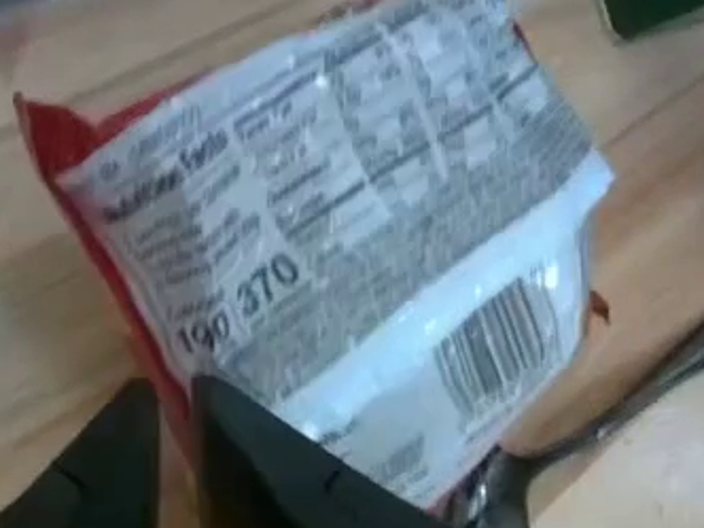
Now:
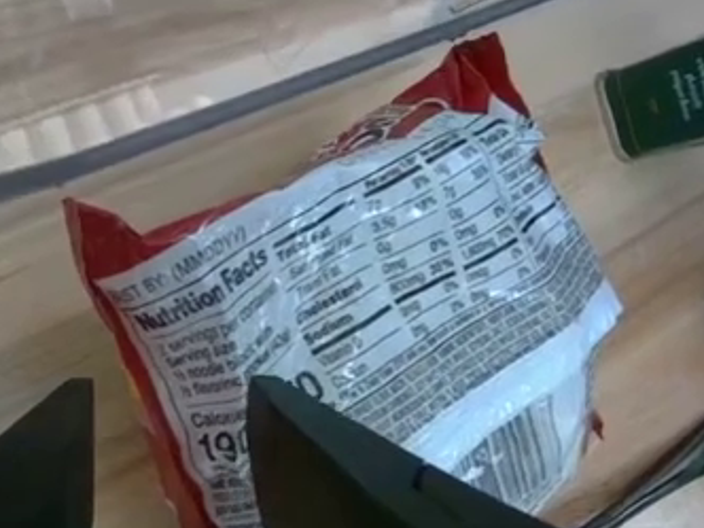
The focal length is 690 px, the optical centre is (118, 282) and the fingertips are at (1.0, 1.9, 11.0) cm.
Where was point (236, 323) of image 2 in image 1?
[200, 206]
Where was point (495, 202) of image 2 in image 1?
[464, 68]
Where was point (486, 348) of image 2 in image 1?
[468, 221]
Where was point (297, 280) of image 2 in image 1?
[263, 160]
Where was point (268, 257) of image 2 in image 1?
[228, 137]
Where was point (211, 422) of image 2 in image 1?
[186, 313]
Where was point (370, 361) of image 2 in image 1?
[345, 239]
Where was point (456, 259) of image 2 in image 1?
[429, 130]
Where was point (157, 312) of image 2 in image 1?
[118, 202]
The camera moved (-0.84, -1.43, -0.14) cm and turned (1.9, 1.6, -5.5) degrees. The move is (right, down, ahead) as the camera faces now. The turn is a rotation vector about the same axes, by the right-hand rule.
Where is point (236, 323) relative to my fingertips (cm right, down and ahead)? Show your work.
Match in image 1: (200, 206)
Lens distortion: small
Corrected for the turn = (200, 206) rotated by (-1.9, -1.6, 5.5) degrees = (186, 236)
Parallax in y = 236 - 323 = -87 px
Pixels from centre = 236 - 282 = -46 px
Depth = (focal length * move down - pixels from centre * move ahead) / parallax = (690 * (-1.43) - (-46) * (-0.14)) / (-87) = (-986.7 - 6.44) / (-87) = -993.14 / (-87) = 11.4 cm
Right of the camera = (x - centre x) * depth / focal length = (236 - 118) * 11.4 / 690 = 1.9 cm
Down from the camera = (y - centre y) * depth / focal length = (323 - 282) * 11.4 / 690 = 0.7 cm
Offset = (right, down, depth) - fingertips = (1.9, 0.7, 11.4) - (1.0, 1.9, 11.0) = (0.9, -1.2, 0.4) cm
Would closing now pinch that exact spot? maybe
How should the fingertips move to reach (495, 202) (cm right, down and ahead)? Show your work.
Match in image 1: (464, 68)
Lens distortion: small
Corrected for the turn = (464, 68) rotated by (-1.9, -1.6, 5.5) degrees = (455, 128)
Parallax in y = 128 - 202 = -74 px
Pixels from centre = 128 - 282 = -154 px
Depth = (focal length * move down - pixels from centre * move ahead) / parallax = (690 * (-1.43) - (-154) * (-0.14)) / (-74) = (-986.7 - 21.56) / (-74) = -1008.26 / (-74) = 13.6 cm
Right of the camera = (x - centre x) * depth / focal length = (495 - 118) * 13.6 / 690 = 7.4 cm
Down from the camera = (y - centre y) * depth / focal length = (202 - 282) * 13.6 / 690 = -1.6 cm
Offset = (right, down, depth) - fingertips = (7.4, -1.6, 13.6) - (1.0, 1.9, 11.0) = (6.4, -3.5, 2.6) cm
Would closing now pinch that exact spot? no
